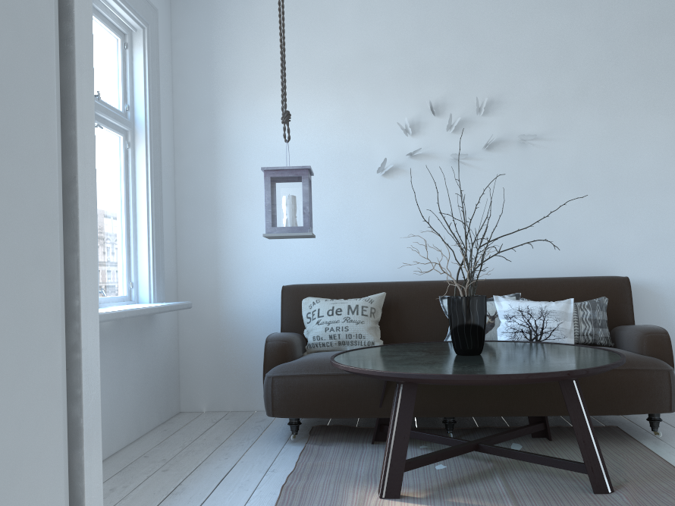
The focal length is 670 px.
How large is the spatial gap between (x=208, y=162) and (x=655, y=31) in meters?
3.02

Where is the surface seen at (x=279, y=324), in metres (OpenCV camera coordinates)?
(-0.38, 0.47, 4.45)

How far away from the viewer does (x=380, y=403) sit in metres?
3.39

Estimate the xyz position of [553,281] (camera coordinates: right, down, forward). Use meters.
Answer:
(1.32, 0.17, 4.09)

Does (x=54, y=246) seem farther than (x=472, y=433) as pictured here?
No

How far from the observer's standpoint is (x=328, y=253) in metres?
4.44

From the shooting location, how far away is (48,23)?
660 millimetres

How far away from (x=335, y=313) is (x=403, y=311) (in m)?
0.44

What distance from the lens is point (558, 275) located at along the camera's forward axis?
430 cm

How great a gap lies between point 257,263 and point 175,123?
3.61 feet

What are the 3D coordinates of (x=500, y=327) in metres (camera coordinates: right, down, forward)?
(0.93, 0.42, 3.82)

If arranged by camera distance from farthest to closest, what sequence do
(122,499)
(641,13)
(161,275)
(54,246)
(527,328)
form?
(641,13), (161,275), (527,328), (122,499), (54,246)

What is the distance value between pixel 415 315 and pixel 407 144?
114 cm

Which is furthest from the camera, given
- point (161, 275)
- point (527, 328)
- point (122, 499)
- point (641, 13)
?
point (641, 13)

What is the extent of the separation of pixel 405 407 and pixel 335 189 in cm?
207

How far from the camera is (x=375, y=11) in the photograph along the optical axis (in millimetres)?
4468

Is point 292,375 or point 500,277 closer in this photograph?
point 292,375

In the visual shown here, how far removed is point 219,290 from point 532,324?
203 centimetres

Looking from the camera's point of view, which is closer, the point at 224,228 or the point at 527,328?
the point at 527,328

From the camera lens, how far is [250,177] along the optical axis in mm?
4505

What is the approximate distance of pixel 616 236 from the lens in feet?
14.0

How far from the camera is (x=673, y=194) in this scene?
426cm

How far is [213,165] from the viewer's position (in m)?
4.53
